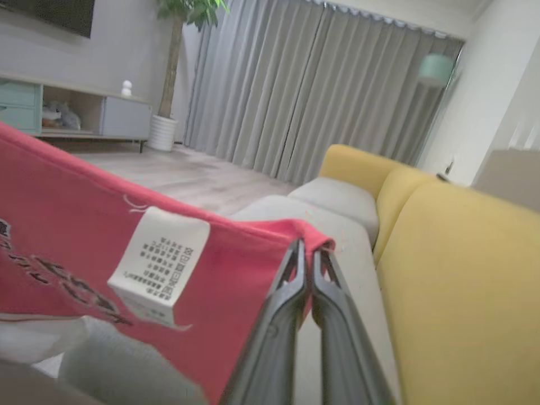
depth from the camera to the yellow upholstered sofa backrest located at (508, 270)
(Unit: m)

Approximately 0.345 m.

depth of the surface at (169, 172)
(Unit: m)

Approximately 2.574 m.

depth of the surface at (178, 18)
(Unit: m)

Approximately 3.022 m.

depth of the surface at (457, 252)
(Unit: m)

Approximately 0.512 m.

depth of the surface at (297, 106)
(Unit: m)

Approximately 3.439 m.

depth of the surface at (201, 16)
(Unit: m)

Approximately 2.807 m.

